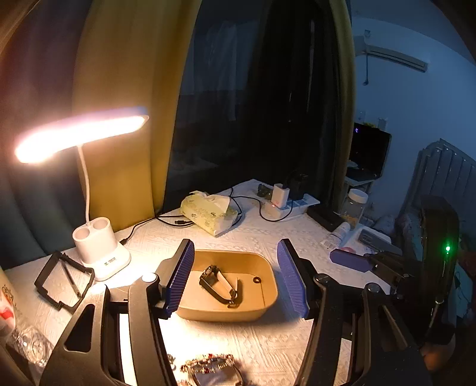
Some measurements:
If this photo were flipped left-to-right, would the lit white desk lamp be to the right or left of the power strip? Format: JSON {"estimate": "right"}
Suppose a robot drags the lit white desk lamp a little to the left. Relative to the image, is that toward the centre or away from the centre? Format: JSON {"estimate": "away from the centre"}
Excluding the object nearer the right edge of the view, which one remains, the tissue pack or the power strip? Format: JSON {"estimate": "the tissue pack"}
